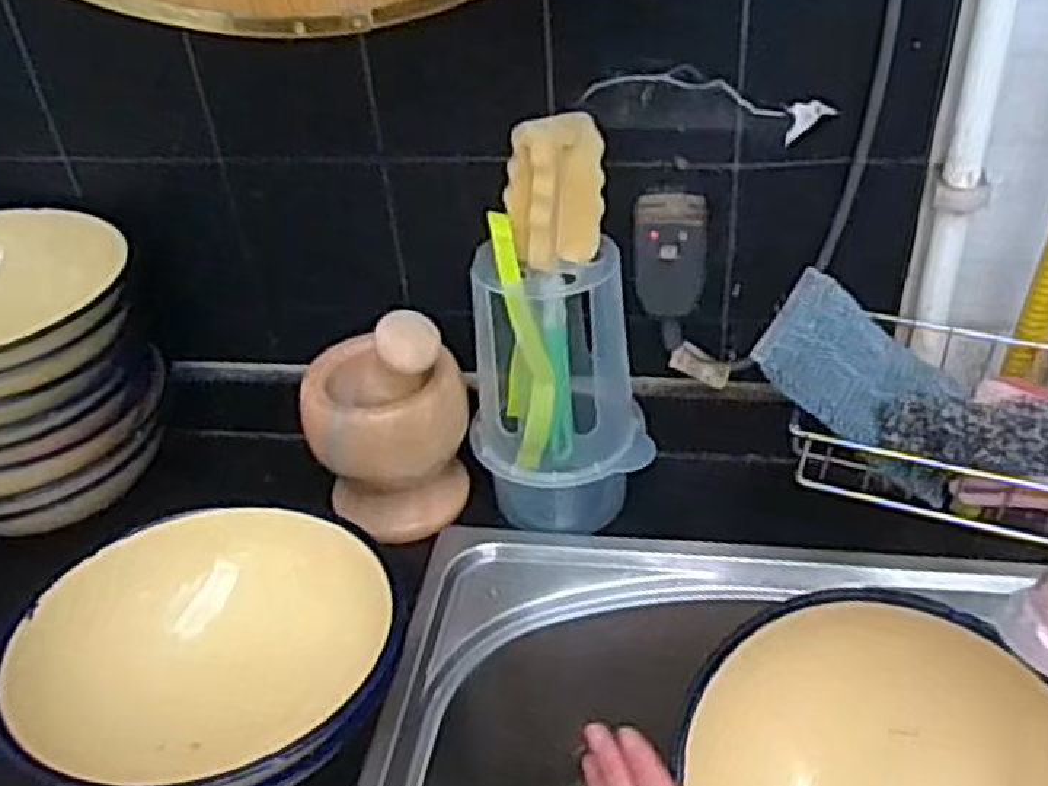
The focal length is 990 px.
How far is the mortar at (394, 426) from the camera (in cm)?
64.4
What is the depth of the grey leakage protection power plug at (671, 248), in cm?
60.3
